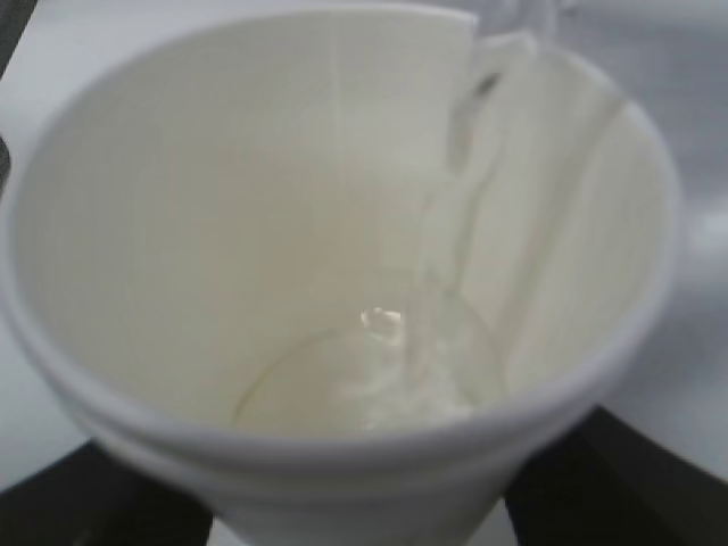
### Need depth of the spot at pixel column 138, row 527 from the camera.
2.7 inches

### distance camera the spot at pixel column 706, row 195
8.2 inches

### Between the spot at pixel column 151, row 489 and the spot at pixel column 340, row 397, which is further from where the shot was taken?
the spot at pixel column 340, row 397

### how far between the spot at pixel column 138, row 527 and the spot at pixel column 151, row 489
0.2 inches

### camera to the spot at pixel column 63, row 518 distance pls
2.4 inches

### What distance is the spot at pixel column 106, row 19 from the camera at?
12.1 inches

